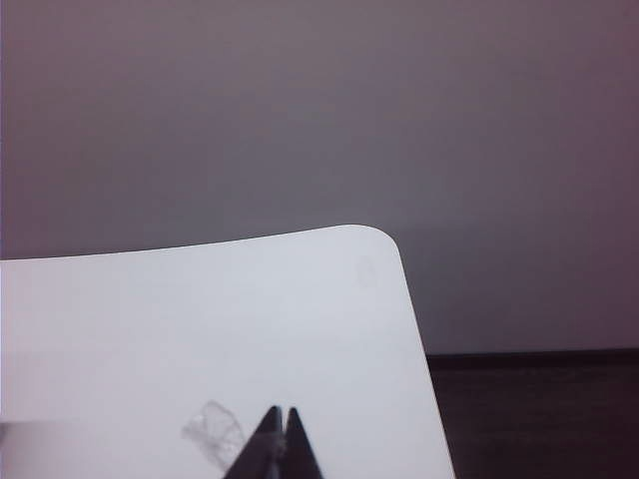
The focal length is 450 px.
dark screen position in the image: not in this picture
range to point <176, 57>: 65.2 centimetres
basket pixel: not in frame
